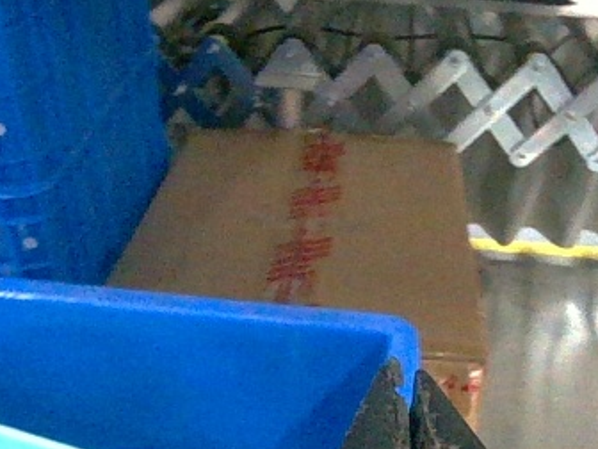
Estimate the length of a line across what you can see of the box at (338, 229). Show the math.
Physical size ≈ 39.9 cm
Endpoints: (162, 185), (476, 265)
Size in pixels = √((476 − 162)² + (265 − 185)²) = 324 px
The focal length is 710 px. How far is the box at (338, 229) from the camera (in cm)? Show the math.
Depth = focal length × physical size / size in pixels = 710 × 39.9 / 324 = 87.4 cm
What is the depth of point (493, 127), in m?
1.026
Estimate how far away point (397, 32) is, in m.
1.081
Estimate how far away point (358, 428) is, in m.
0.083
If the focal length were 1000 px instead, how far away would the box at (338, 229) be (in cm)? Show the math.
Depth = focal length × physical size / size in pixels = 1000 × 39.9 / 324 = 123.1 cm
